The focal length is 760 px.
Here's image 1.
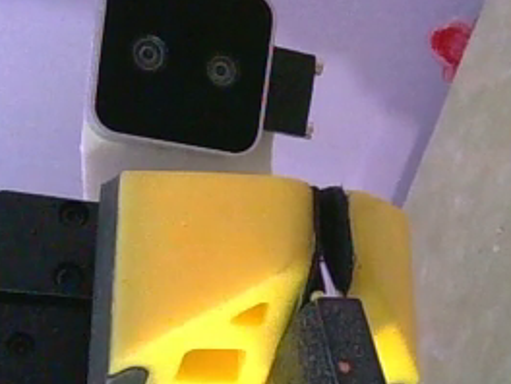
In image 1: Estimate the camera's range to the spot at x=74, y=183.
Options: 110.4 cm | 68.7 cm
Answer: 68.7 cm
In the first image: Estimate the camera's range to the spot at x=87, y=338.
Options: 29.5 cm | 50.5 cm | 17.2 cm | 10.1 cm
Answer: 17.2 cm
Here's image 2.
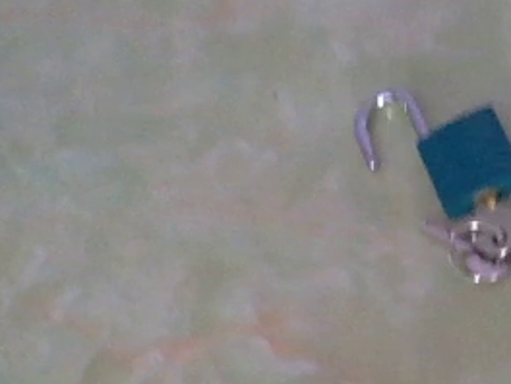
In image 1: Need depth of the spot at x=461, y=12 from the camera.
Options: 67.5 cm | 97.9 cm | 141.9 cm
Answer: 67.5 cm
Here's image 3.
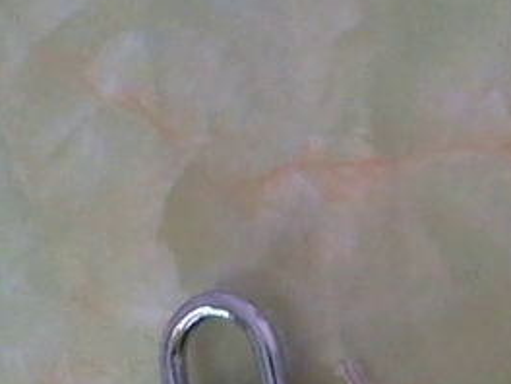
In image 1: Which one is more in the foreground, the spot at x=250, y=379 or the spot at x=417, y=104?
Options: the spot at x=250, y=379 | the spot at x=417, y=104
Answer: the spot at x=250, y=379
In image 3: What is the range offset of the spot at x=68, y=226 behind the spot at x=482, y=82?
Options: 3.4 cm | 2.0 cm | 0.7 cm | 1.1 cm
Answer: 3.4 cm
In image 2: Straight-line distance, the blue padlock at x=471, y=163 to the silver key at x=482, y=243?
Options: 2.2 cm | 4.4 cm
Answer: 2.2 cm
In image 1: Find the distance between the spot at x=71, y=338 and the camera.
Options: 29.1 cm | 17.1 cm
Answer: 17.1 cm
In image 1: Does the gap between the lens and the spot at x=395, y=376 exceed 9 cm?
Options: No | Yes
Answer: Yes
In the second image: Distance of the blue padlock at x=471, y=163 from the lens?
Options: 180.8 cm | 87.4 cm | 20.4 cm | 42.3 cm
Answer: 20.4 cm
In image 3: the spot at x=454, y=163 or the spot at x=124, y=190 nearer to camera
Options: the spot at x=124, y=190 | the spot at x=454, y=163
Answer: the spot at x=454, y=163
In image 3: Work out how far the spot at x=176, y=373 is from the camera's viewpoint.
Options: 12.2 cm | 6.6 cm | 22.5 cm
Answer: 12.2 cm
